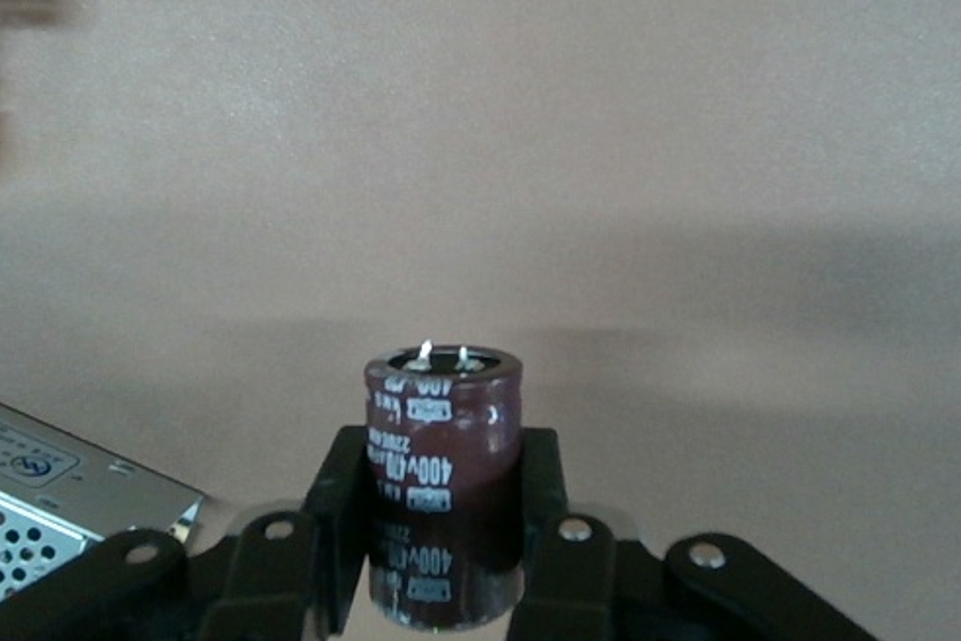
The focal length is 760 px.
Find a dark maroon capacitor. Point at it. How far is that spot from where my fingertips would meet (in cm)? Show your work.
Where the fingertips would meet: at (445, 498), depth ≈ 16.4 cm
Dark maroon capacitor: at (444, 403), depth ≈ 13.0 cm
Forward = object depth - fingertip depth = 13.0 - 16.4 = -3.4 cm
Right of the fingertips ≈ 0.2 cm
Down from the fingertips ≈ -2.9 cm
Distance = √(forward² + right² + down²) = √((-3.4)² + 0.2² + (-2.9)²) = 4.5 cm
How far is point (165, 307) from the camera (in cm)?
23.5
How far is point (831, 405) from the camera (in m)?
0.226
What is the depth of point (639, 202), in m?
0.225
